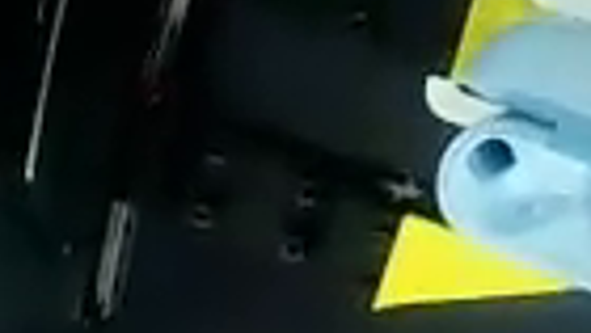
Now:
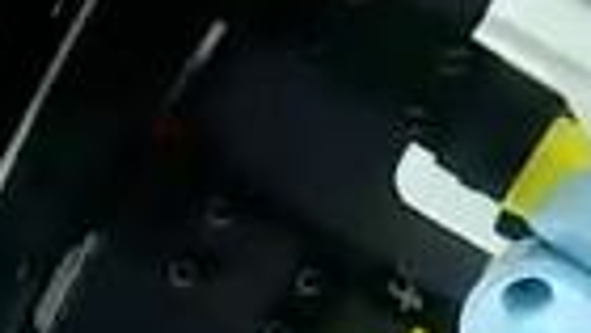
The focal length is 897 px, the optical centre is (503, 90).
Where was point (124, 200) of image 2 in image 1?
[137, 164]
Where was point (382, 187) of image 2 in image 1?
[416, 109]
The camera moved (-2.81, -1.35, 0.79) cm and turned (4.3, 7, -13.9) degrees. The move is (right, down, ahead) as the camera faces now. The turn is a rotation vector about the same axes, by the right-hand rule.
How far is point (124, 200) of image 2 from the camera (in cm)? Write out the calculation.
Match in image 1: (137, 164)
Lens distortion: too large to triangulate
Depth by eye ≈ 14.9 cm
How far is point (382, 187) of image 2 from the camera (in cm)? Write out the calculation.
Match in image 1: (416, 109)
Lens distortion: small
With the camera's turn undone = (416, 109) rotated by (-4.3, -7, 13.9) degrees = (294, 142)
Parallax in x = 294 - 382 = -88 px
Pixels from centre = 294 - 503 = -209 px
Depth = (focal length · move right - pixels from centre · move ahead) / parallax = (897 · (-2.81) - (-209) · 0.79) / (-88) = (-2520.57 - (-165.11)) / (-88) = -2355.46 / (-88) = 26.8 cm
